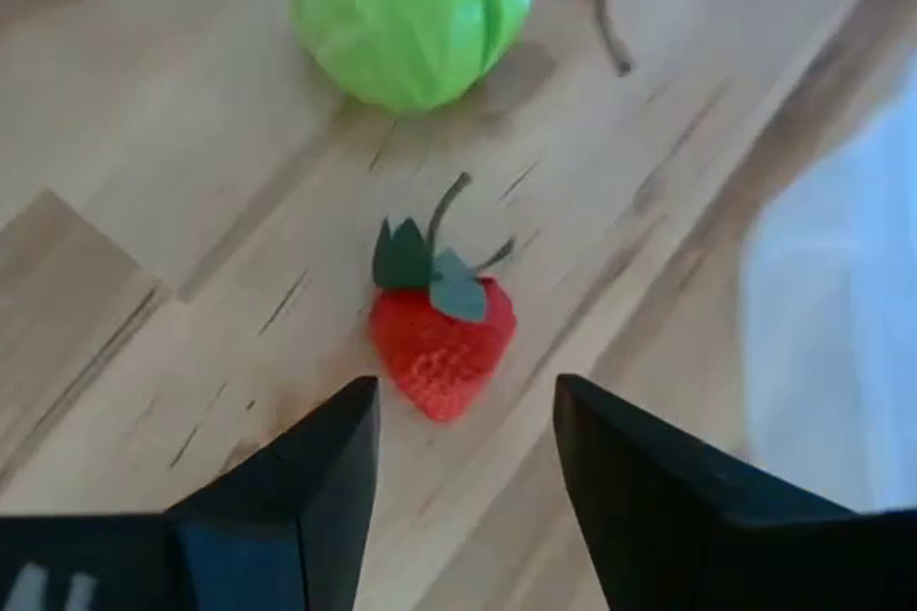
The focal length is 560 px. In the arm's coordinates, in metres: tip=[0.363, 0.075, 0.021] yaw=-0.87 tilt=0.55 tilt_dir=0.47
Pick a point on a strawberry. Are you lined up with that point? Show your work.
Strawberry: at (443, 337)
Going straight down, the gripper lands at: (451, 399)
Offset right in the picture ≈ -0.003 m
Offset up in the picture ≈ 0.013 m
Picture right, in the arm's axes = (cos(yaw), sin(yaw)) = (cos(-0.87), sin(-0.87)) = (0.645, -0.764)
Picture up, in the arm's axes = (-sin(yaw), cos(yaw)) = (0.764, 0.645)
Move = offset right * picture right + offset up * picture up = -0.003 * (0.645, -0.764) + 0.013 * (0.764, 0.645) = (0.008, 0.011) m
New position = tip + move = (0.363, 0.075) + (0.008, 0.011) = (0.371, 0.086) m
Distance to move = sqrt(0.008^2 + 0.011^2) = 0.014 m
Lined up (within 0.02 m)? 0.014 < 0.02, so yes
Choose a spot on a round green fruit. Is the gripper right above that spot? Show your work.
Round green fruit: at (407, 35)
Going straight down, the gripper lands at: (451, 399)
Offset right in the picture ≈ -0.014 m
Offset up in the picture ≈ 0.073 m
Picture right, in the arm's axes = (cos(yaw), sin(yaw)) = (cos(-0.87), sin(-0.87)) = (0.645, -0.764)
Picture up, in the arm's axes = (-sin(yaw), cos(yaw)) = (0.764, 0.645)
Move = offset right * picture right + offset up * picture up = -0.014 * (0.645, -0.764) + 0.073 * (0.764, 0.645) = (0.047, 0.058) m
New position = tip + move = (0.363, 0.075) + (0.047, 0.058) = (0.410, 0.133) m
Distance to move = sqrt(0.047^2 + 0.058^2) = 0.075 m
Lined up (within 0.02 m)? 0.075 >= 0.02, so no
